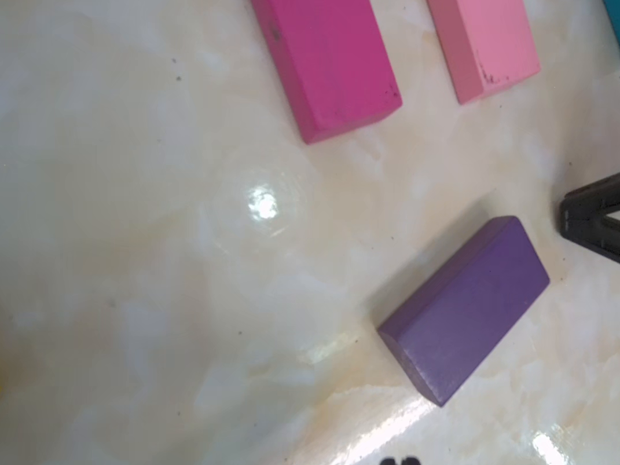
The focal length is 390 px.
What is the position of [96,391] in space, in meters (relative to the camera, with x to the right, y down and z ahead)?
(-0.050, 0.037, 0.107)

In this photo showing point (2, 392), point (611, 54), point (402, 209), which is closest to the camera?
point (2, 392)

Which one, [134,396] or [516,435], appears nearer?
[134,396]

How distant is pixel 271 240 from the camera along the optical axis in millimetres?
118

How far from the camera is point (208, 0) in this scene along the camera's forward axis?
11.8 centimetres

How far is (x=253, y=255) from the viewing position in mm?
117

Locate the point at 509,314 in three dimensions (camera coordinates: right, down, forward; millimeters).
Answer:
(65, 25, 116)

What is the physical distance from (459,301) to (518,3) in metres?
0.097

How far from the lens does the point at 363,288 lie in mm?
124

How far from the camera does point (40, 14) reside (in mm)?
109

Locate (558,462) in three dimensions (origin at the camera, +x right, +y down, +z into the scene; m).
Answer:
(0.104, 0.092, 0.140)

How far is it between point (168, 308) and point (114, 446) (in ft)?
0.110

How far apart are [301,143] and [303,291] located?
0.135 feet

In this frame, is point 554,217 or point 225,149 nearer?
point 225,149

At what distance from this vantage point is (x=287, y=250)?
0.119 metres

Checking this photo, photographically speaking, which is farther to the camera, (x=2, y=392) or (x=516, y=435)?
(x=516, y=435)

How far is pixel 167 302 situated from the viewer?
11.1 centimetres

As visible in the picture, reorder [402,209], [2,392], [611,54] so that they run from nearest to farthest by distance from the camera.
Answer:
[2,392] → [402,209] → [611,54]

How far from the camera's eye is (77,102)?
11.0cm

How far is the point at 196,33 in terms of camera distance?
0.117 meters

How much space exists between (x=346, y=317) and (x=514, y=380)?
0.248 ft

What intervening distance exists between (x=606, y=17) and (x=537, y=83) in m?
0.056

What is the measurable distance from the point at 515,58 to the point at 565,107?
45 mm
